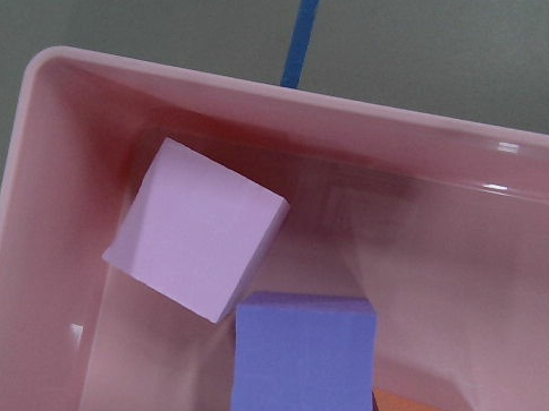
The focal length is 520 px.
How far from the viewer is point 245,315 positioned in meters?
0.229

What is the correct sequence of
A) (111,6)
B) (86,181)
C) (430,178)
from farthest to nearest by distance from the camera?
(111,6)
(430,178)
(86,181)

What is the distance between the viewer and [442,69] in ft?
0.944

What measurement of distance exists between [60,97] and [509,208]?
0.747 feet

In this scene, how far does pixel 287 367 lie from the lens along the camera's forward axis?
226 mm

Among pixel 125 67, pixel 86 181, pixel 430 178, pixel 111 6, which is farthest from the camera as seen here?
pixel 111 6

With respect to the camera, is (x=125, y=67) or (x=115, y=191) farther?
(x=115, y=191)

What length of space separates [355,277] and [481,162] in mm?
93

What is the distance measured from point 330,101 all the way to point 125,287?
0.564 feet

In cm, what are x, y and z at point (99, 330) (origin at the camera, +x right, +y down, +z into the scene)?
(-10.0, 7.1, 29.7)

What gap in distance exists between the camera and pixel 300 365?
8.89 inches

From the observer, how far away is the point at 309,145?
0.270m

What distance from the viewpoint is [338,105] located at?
0.623 ft

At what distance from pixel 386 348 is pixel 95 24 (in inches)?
9.75

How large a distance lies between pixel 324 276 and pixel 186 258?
0.285 feet

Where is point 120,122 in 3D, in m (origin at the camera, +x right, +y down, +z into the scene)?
(-0.082, -0.044, 0.277)

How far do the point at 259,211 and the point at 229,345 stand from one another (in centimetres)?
9.7

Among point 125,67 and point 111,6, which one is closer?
point 125,67

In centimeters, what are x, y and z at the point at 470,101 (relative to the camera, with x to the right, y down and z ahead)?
(10.6, -5.6, 28.6)

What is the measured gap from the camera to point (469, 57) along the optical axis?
28.7cm

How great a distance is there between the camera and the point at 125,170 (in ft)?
0.967

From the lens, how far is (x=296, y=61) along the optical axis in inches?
11.61
